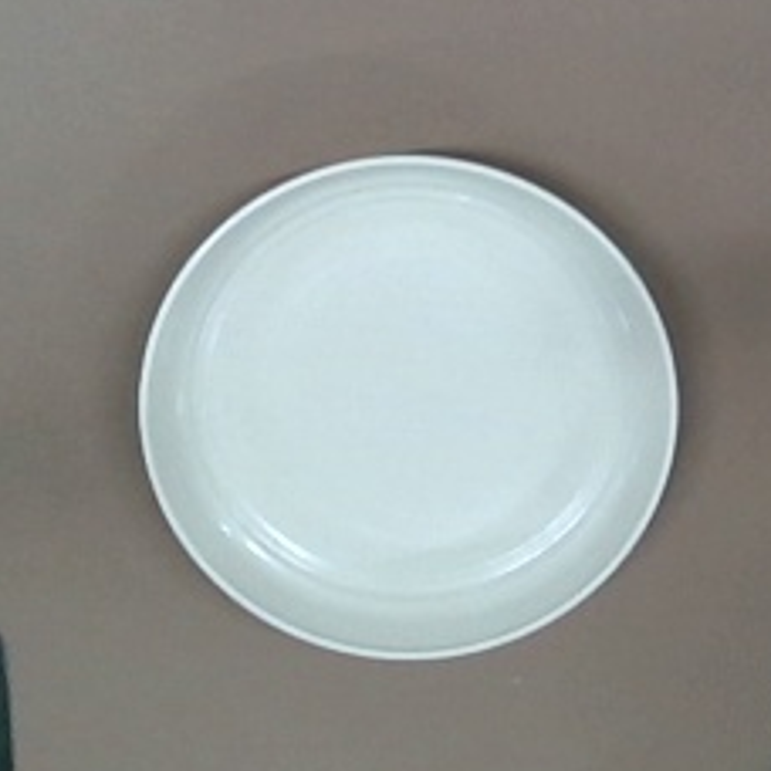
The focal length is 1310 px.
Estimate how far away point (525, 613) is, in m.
0.509
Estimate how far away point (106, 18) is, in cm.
47.3
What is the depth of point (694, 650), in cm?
53.3
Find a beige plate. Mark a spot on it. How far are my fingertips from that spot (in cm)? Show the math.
Where the fingertips would meet: at (405, 674), depth ≈ 16.4 cm
Beige plate: at (407, 407), depth ≈ 50.4 cm
Forward = object depth − fingertip depth = 50.4 − 16.4 = 34.0 cm
Right of the fingertips ≈ -2.2 cm
Down from the fingertips ≈ 2.1 cm
Total distance = √(forward² + right² + down²) = √(34.0² + (-2.2)² + 2.1²) = 34.1 cm
